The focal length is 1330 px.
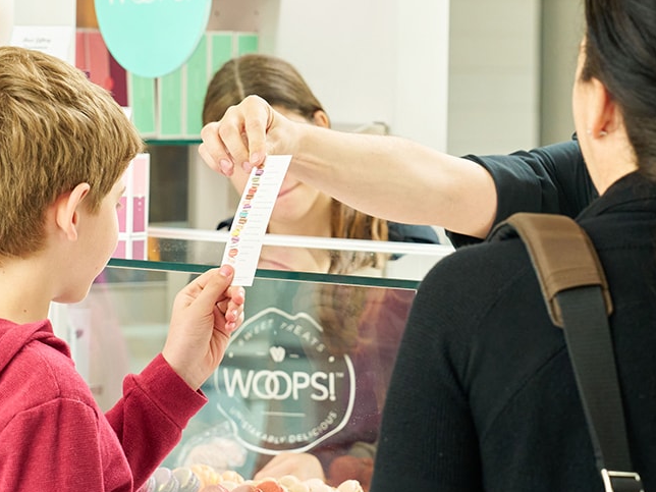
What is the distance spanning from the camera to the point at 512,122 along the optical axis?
5.68 meters

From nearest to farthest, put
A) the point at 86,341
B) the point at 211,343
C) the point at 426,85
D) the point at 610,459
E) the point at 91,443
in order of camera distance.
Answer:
the point at 610,459 < the point at 91,443 < the point at 211,343 < the point at 86,341 < the point at 426,85

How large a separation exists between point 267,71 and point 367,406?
5.79 feet

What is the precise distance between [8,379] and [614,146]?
0.75 metres

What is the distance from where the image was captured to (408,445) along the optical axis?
1215 millimetres

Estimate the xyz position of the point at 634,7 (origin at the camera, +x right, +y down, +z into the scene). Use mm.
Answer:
(273, -213, 1192)

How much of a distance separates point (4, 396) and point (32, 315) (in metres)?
0.17

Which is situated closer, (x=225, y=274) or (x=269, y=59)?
(x=225, y=274)

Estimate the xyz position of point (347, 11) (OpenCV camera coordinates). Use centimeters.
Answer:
(7, -82, 465)

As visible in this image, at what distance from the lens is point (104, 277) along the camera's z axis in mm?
2342

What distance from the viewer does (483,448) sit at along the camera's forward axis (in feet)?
3.94

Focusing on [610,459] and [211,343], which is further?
[211,343]

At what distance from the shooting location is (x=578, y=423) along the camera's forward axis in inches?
46.2

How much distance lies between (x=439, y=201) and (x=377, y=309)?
0.19m

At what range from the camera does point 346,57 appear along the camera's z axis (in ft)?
15.3

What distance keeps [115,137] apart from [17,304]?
0.25 meters

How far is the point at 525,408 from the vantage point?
117 centimetres

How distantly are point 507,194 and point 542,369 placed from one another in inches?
34.8

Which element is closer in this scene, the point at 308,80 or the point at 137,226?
the point at 137,226

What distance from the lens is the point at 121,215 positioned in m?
2.53

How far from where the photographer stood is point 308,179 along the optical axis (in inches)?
81.1

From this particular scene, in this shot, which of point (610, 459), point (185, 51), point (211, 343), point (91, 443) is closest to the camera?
point (610, 459)

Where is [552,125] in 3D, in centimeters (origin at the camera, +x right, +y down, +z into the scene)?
(97, -52, 576)
